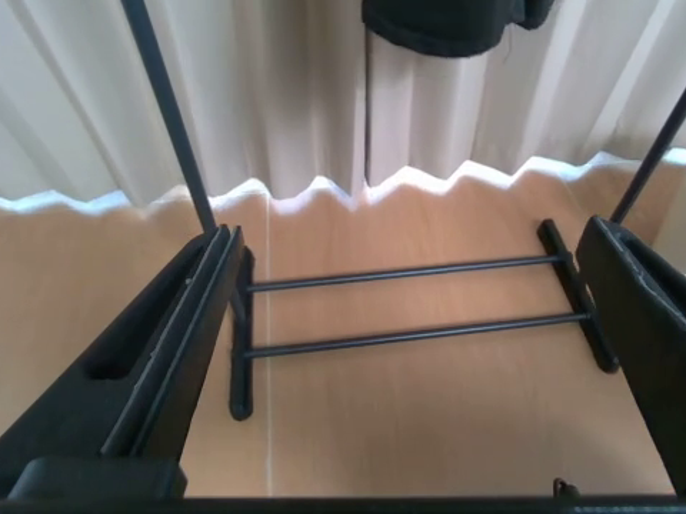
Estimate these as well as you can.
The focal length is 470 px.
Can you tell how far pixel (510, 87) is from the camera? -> 109.8 centimetres, roughly.
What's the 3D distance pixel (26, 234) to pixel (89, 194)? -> Straight line: 18.4 centimetres.
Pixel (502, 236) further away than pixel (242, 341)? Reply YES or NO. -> YES.
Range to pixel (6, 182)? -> About 122.6 centimetres from the camera.
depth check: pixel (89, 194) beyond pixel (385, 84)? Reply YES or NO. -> YES.
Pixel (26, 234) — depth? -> It's 123.9 centimetres away.
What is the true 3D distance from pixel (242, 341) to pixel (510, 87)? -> Around 85.3 centimetres, point to point.
